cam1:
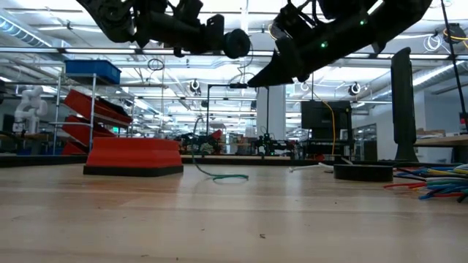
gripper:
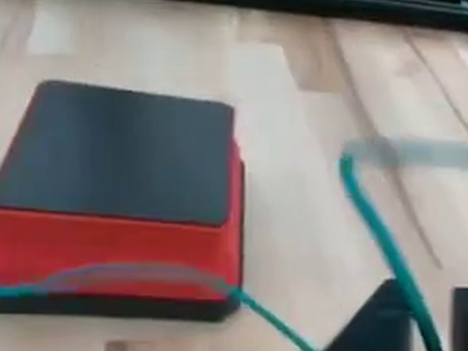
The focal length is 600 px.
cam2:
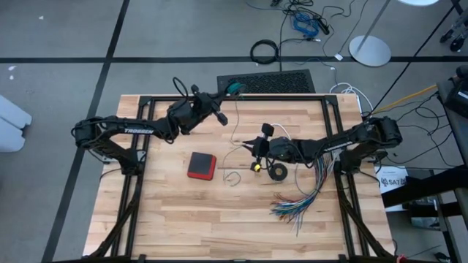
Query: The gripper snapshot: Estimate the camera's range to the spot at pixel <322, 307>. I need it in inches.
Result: 11.8
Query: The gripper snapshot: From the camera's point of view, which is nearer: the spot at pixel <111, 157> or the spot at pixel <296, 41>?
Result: spot at pixel <111, 157>
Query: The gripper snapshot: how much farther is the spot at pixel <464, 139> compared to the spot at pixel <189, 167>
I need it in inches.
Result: 5.6
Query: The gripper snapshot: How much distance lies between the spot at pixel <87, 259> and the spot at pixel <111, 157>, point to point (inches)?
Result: 1.8
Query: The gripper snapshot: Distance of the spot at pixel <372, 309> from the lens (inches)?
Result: 3.5
